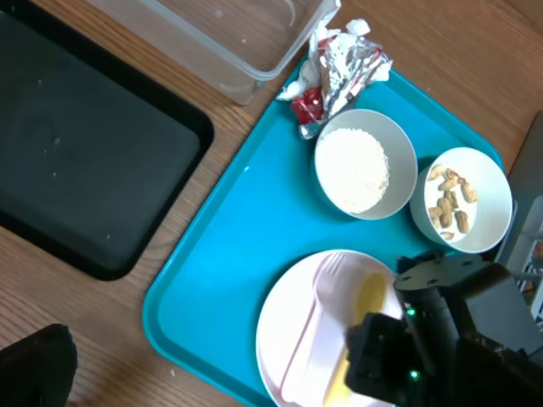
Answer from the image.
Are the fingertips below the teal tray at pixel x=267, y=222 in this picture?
Yes.

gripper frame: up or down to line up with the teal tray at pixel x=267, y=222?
The gripper should go down.

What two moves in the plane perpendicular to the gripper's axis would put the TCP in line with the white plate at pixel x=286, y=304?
Move 0.023 metres right and 0.205 metres down.

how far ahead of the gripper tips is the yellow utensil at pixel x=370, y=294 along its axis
About 0.283 metres, forward only.

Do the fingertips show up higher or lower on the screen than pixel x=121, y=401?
In the 2D image, the fingertips appear higher than pixel x=121, y=401.

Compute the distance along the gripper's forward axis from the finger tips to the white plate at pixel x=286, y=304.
Around 0.259 metres to go.

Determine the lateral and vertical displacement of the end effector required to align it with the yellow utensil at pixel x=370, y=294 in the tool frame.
Move 0.118 metres right and 0.211 metres down.

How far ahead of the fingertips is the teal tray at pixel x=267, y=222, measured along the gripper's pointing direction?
About 0.311 metres, forward only.

